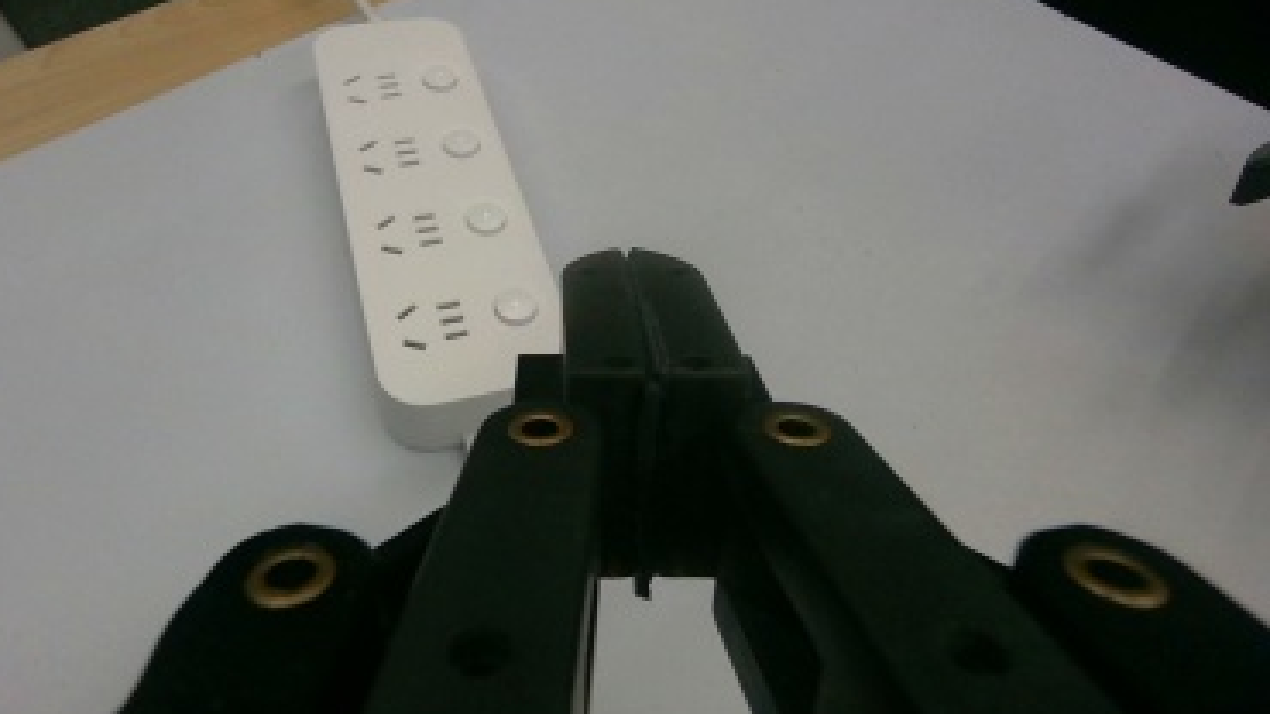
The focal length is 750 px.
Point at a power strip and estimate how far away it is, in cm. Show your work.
Pixel: (454, 279)
Opposite edges: (353, 245), (525, 211)
Span in pixels = √((525 − 353)² + (245 − 211)²) = 175 px
Real span ≈ 6.5 cm
Depth = focal length × real span ÷ span in pixels = 750 × 6.5 ÷ 175 = 27.9 cm
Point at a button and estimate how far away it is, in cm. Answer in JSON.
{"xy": [516, 307], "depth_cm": 25.7}
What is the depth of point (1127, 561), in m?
0.062
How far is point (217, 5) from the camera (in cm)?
42.5
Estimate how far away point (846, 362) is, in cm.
29.7
